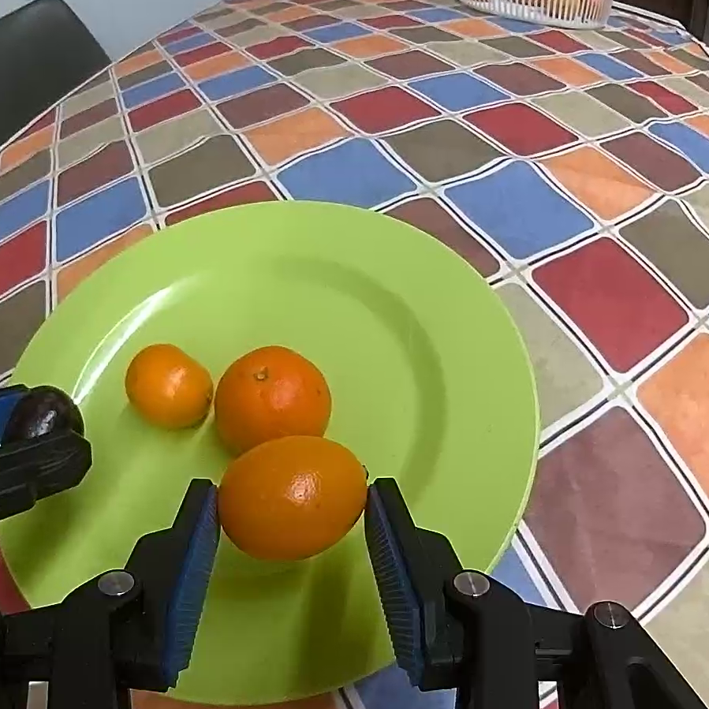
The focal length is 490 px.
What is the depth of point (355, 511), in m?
0.114
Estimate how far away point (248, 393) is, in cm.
15.5
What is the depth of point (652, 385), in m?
0.165
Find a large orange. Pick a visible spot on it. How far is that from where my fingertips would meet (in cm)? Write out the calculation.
Where the fingertips would meet: pixel (296, 494), depth ~ 12.9 cm
Large orange: pixel (269, 395), depth ~ 15.3 cm
Forward = object depth - fingertip depth = 15.3 - 12.9 = 2.4 cm
Right of the fingertips ~ -0.8 cm
Down from the fingertips ~ -2.6 cm
Distance = sqrt(forward**2 + right**2 + down**2) = sqrt(2.4**2 + (-0.8)**2 + (-2.6)**2) = 3.6 cm
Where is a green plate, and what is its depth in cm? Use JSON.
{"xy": [418, 352], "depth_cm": 18.4}
